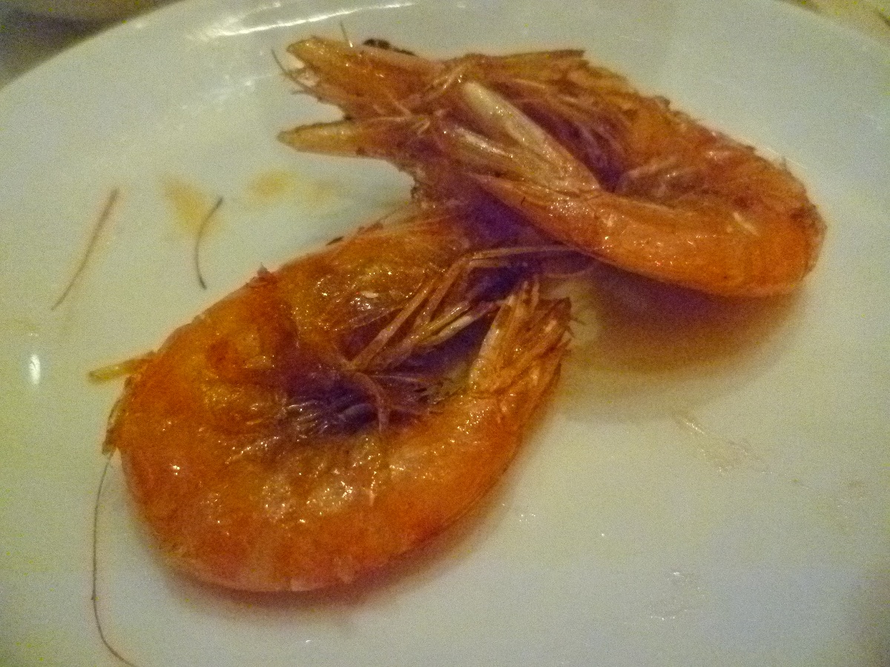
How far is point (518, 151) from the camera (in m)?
0.157
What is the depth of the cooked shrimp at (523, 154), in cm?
17.3
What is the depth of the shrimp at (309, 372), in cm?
14.6
